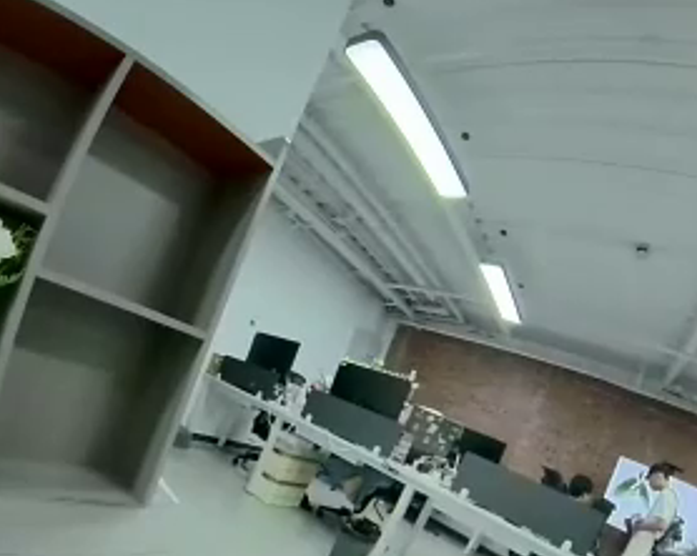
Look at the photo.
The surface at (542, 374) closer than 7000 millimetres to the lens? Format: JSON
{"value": true}
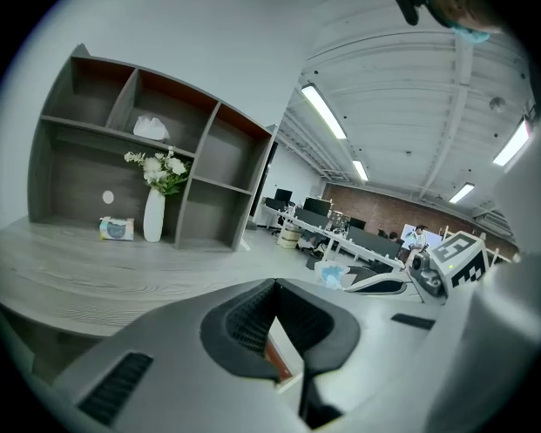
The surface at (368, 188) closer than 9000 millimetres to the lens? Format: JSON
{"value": true}
